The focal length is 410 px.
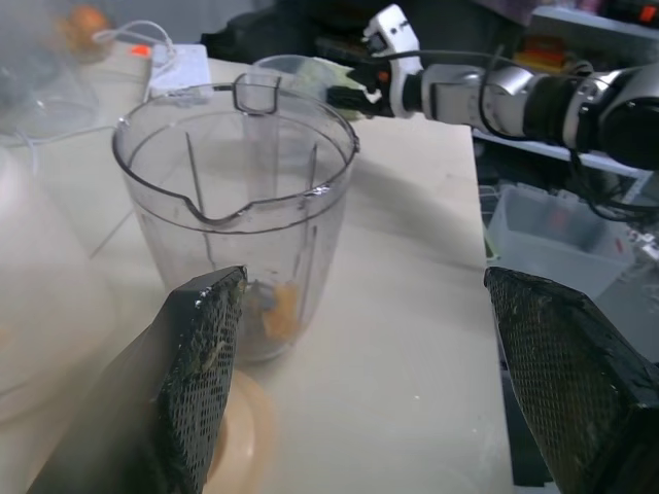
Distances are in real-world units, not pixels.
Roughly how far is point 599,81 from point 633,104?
0.148 feet

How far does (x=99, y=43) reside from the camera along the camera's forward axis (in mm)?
670

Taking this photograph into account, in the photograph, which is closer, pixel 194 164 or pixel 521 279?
pixel 521 279

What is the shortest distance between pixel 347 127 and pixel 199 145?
104 mm

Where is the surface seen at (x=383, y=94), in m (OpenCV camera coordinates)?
(0.068, -0.179, 0.469)

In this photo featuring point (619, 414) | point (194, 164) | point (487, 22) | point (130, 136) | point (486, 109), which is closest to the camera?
point (619, 414)

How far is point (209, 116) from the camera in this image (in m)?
0.268

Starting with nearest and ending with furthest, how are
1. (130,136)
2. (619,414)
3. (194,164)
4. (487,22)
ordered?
(619,414), (130,136), (194,164), (487,22)

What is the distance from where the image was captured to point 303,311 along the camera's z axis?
0.926 feet

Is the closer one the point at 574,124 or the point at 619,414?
the point at 619,414

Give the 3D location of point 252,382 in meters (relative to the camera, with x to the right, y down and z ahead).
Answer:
(-0.051, 0.096, 0.290)

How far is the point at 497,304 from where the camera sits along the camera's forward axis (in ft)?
0.310

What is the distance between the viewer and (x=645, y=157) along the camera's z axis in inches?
11.72

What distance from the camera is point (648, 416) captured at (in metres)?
0.053

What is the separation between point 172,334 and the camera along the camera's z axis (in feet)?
0.210

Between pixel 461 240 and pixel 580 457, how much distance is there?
0.402m

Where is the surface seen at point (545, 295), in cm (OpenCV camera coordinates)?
(4.2, 0.9, 7.6)

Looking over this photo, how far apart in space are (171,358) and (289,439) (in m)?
0.243

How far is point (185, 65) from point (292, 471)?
614 mm

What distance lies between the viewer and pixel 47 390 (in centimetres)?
27.1

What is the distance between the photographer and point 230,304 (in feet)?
0.292

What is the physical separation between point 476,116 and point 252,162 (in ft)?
0.801

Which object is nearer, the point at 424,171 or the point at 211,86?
the point at 211,86
